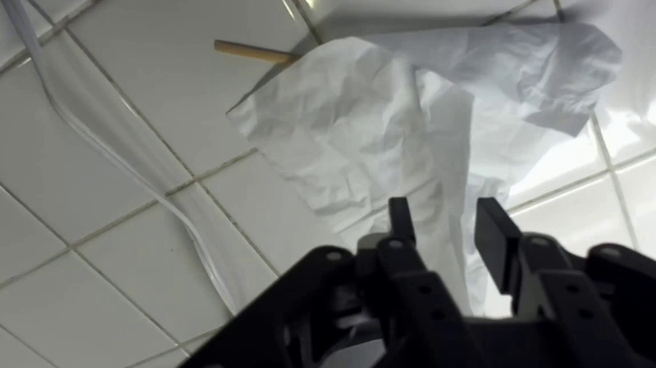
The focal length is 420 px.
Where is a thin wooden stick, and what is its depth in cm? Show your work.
Pixel: (230, 47)
Edges: (214, 45), (295, 60)
Span in pixels = √((295 − 214)² + (60 − 45)²) = 82 px
True span ≈ 4.3 cm
Depth = focal length × true span ÷ span in pixels = 420 × 4.3 ÷ 82 = 22.0 cm
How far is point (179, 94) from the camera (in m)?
0.236
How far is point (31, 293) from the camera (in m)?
0.318
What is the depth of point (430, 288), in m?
0.098
